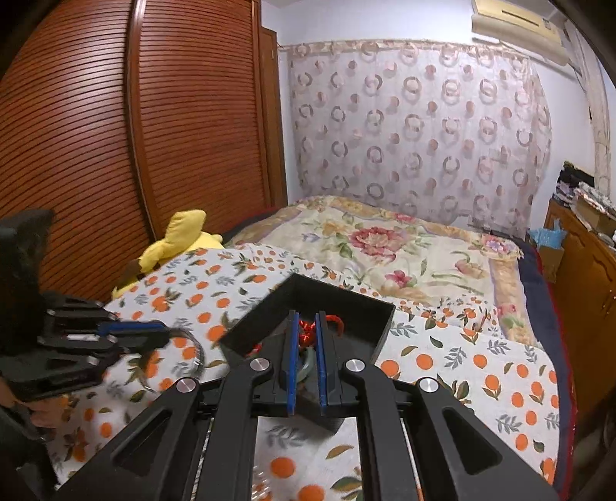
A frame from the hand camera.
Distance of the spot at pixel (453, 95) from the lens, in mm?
It's 1213 mm away.
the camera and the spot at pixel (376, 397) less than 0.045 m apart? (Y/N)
N
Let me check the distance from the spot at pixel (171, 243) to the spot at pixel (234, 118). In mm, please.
approx 754 mm
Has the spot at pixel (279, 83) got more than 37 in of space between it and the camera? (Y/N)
Y
